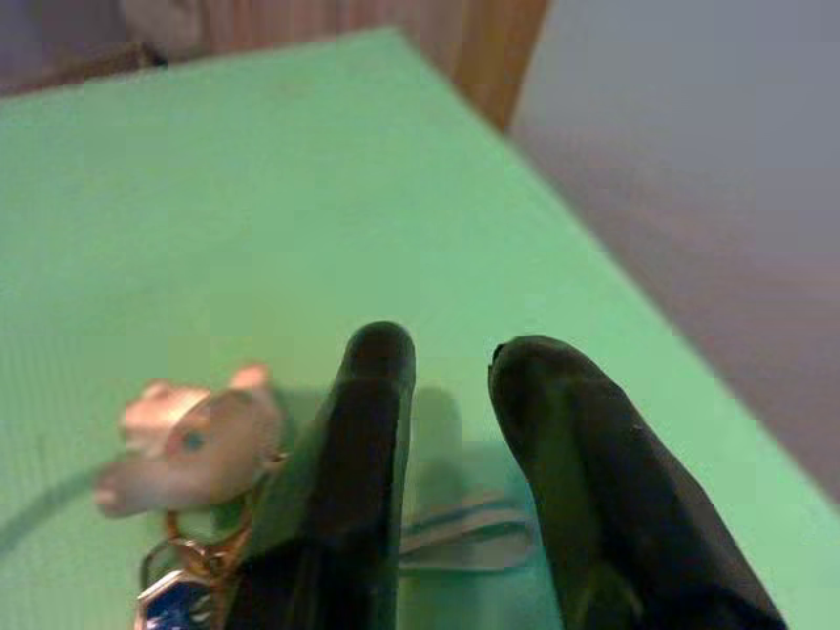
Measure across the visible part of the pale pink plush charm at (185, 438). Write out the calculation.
Physical size ≈ 3.0 cm
Edges: (177, 386), (196, 505)
Apparent size = sqrt((196 - 177)^2 + (505 - 386)^2) = 121 px
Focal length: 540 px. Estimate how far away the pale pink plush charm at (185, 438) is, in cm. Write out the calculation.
Depth = focal length * physical size / apparent size = 540 * 3.0 / 121 = 13.4 cm
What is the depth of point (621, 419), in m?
0.071
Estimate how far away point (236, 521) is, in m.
0.134
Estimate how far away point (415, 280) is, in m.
0.199
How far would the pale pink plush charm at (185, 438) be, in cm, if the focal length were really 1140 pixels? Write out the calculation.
Depth = focal length * physical size / apparent size = 1140 * 3.0 / 121 = 28.3 cm
